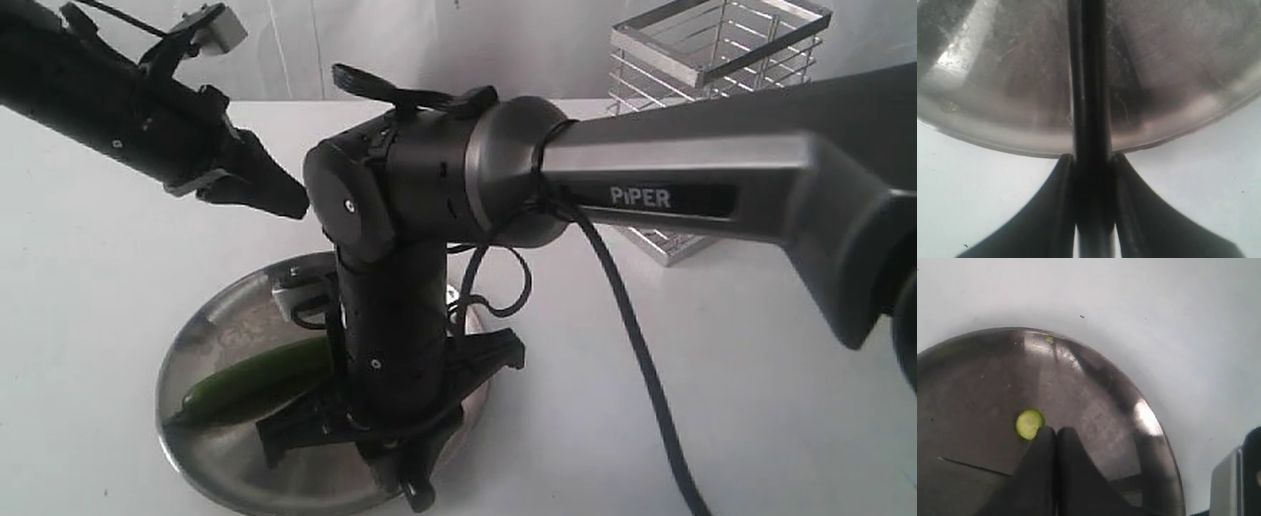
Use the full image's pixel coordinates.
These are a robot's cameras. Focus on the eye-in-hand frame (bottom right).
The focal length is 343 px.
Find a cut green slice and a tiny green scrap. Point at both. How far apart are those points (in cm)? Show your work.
Cut green slice: pixel (1030, 424), depth: about 26.0 cm
Tiny green scrap: pixel (1049, 338), depth: about 29.5 cm
Gap across the image: about 6.9 cm
Depth gap = 29.5 - 26.0 = 3.5 cm
Straight-line distance = sqrt(gap across the image^2 + depth gap^2) = sqrt(6.9^2 + 3.5^2) = 7.7 cm
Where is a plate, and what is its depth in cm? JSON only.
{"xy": [969, 376], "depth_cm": 26.2}
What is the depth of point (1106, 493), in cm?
7.6
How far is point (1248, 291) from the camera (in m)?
0.475
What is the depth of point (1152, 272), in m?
0.399
